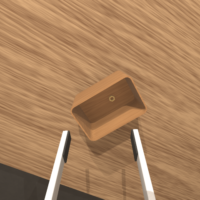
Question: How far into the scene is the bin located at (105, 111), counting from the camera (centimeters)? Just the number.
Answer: 29.1

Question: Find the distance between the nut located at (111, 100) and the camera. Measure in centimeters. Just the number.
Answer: 28.1

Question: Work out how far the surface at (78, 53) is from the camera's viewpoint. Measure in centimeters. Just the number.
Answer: 26.0

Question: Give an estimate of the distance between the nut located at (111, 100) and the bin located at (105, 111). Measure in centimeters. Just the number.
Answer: 2.6

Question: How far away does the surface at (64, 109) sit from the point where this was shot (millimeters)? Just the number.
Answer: 288

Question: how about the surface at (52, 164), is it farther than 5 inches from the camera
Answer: Yes.

